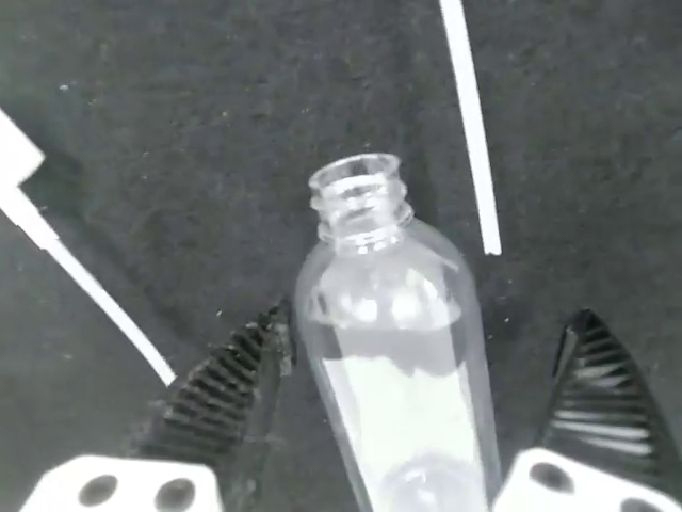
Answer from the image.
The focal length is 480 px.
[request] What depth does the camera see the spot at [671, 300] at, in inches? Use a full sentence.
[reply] From where the picture was taken, the spot at [671, 300] is about 5.3 inches away.
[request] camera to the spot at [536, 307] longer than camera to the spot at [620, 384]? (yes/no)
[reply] yes
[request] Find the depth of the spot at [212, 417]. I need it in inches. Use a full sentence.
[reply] The image puts the spot at [212, 417] at a depth of 3.7 inches.
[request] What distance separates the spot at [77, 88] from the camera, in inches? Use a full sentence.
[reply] From the viewpoint of this photo, the spot at [77, 88] is 4.4 inches away.
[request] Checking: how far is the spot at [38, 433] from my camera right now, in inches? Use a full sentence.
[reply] The camera depth at the spot at [38, 433] is 6.5 inches.
